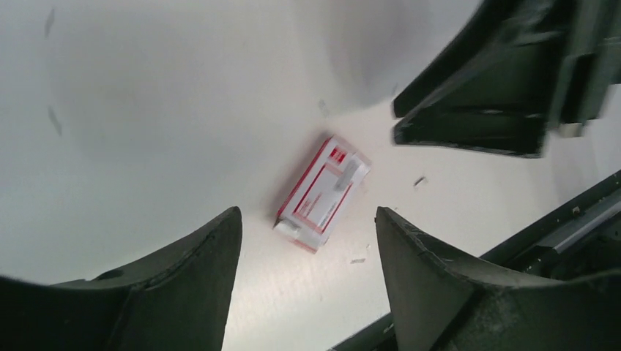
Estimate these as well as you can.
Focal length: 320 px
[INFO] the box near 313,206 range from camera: 21.5 centimetres
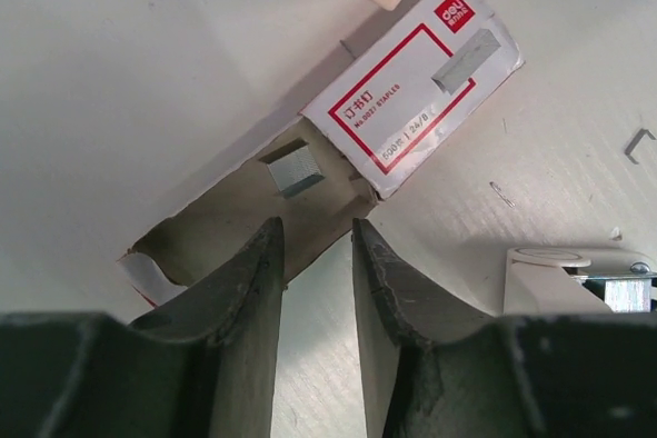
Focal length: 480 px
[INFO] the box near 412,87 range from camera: 15.0 centimetres
